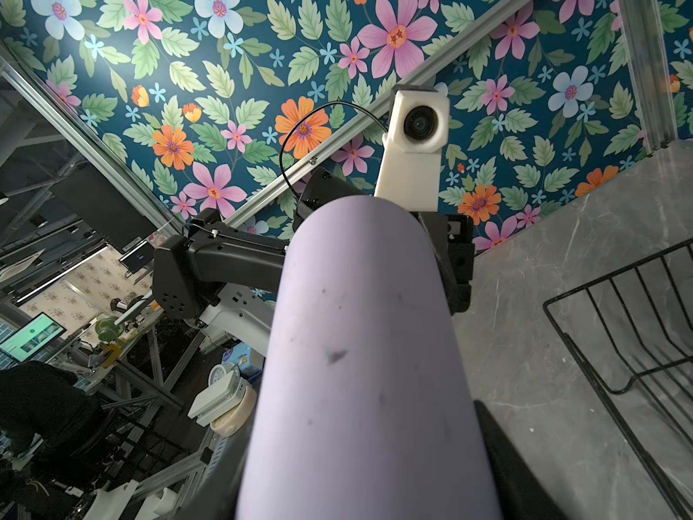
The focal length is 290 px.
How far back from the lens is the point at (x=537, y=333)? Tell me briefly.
It's 448 millimeters away.
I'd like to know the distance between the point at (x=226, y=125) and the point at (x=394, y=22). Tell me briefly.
398 millimeters
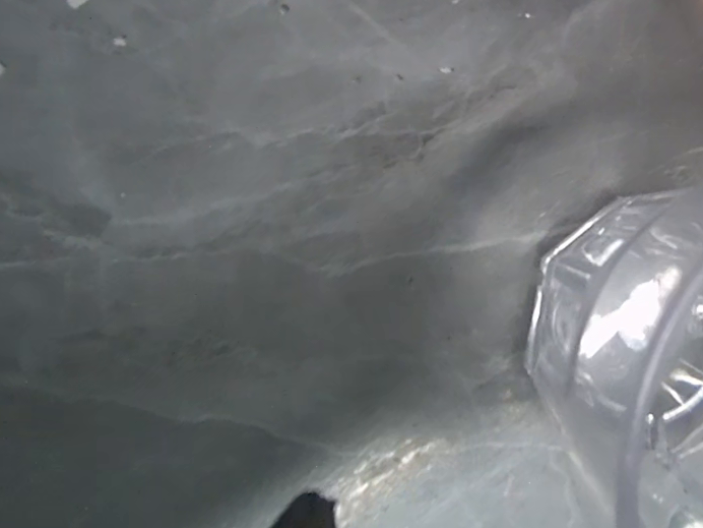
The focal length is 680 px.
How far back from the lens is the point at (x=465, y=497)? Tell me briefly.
It's 180 millimeters away.
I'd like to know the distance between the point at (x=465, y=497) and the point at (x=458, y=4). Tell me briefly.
116 millimeters
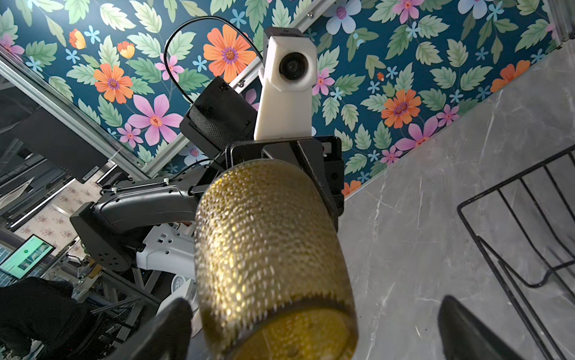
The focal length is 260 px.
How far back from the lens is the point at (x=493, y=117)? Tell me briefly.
It's 503 millimeters away.
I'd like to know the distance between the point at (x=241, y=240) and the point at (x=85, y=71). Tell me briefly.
761 millimeters
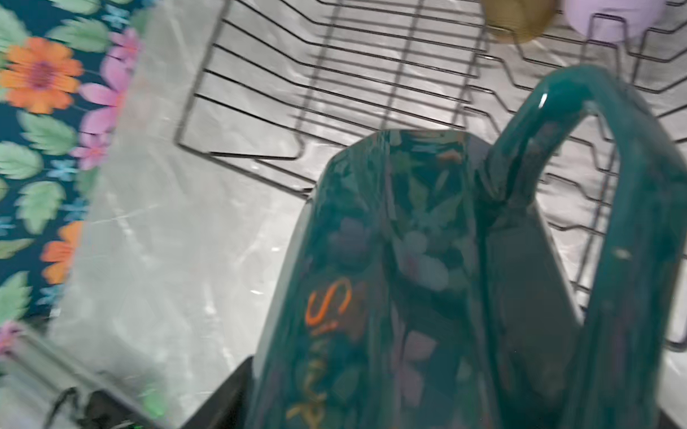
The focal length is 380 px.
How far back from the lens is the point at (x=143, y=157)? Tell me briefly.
It's 635 millimeters away.
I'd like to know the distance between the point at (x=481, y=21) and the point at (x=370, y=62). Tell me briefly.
137 millimeters
